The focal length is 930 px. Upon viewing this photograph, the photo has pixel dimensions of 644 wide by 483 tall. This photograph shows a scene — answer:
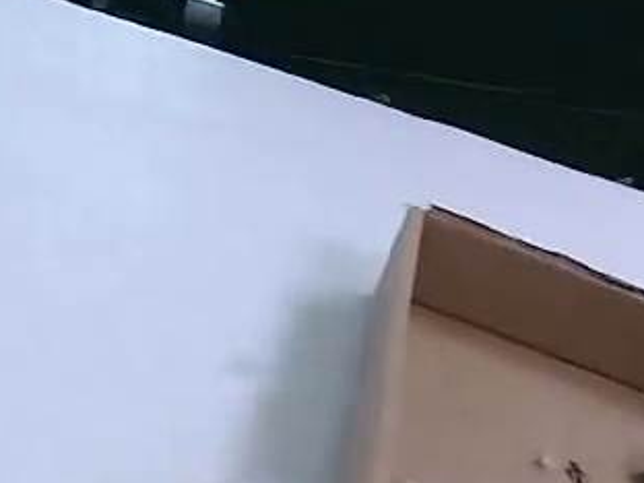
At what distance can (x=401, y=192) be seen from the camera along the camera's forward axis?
424mm

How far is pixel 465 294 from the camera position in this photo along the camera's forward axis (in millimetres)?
343

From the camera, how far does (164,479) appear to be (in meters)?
0.263

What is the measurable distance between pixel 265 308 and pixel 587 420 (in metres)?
0.122

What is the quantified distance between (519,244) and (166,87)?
0.184m

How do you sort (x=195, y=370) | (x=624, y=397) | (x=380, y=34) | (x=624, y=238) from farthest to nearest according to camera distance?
(x=380, y=34)
(x=624, y=238)
(x=624, y=397)
(x=195, y=370)

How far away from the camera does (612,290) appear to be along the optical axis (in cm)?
33.8

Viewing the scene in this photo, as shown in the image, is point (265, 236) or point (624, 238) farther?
point (624, 238)

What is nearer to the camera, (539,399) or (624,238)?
(539,399)

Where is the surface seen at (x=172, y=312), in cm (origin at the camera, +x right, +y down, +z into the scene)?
(-5.1, 2.4, 31.7)

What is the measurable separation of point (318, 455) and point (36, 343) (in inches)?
3.78

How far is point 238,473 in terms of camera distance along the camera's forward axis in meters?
0.273

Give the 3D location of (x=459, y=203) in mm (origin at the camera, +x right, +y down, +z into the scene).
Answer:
(62, -17, 433)

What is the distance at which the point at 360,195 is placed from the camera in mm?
412

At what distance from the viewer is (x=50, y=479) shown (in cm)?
25.0

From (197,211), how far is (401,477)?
0.140m

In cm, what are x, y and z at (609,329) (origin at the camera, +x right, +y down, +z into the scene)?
(10.5, 3.2, 34.7)

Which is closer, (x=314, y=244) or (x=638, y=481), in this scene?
(x=638, y=481)

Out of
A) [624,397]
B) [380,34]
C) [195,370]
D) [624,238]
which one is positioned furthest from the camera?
[380,34]

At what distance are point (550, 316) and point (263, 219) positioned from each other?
11.7cm

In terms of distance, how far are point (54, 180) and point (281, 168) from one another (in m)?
0.102

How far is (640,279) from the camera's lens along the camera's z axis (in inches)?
16.89

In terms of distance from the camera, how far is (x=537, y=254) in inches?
13.14
